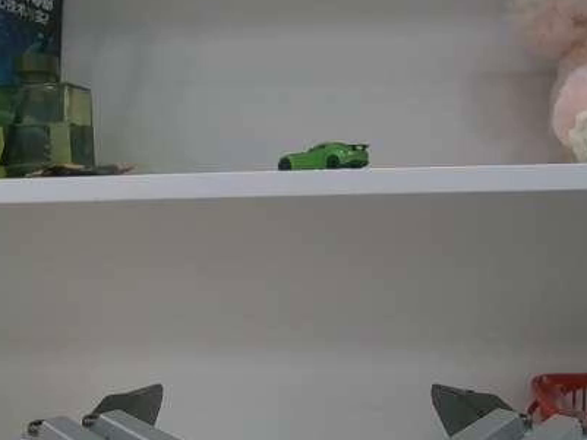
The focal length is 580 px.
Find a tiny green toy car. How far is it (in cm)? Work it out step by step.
Pixel: (324, 157)
Edge pixels: (281, 157), (367, 154)
Size in pixels = √((367 − 281)² + (157 − 154)²) = 86 px
Physical size ≈ 7.6 cm
Distance from the camera = focal length × physical size ÷ size in pixels = 580 × 7.6 ÷ 86 = 51.3 cm
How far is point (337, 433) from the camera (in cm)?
68.2
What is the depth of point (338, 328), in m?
0.665
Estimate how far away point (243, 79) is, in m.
0.635
